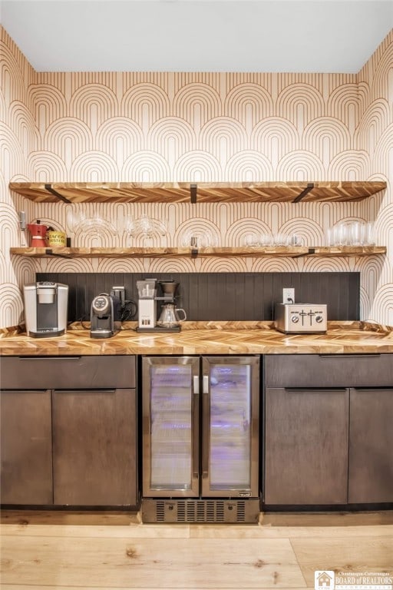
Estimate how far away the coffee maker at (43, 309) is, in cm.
207.2
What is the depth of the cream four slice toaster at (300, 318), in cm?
218.8
